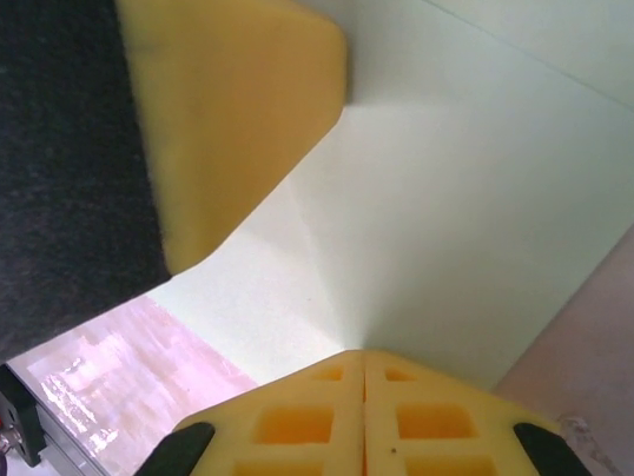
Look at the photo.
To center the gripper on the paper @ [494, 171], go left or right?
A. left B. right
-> B
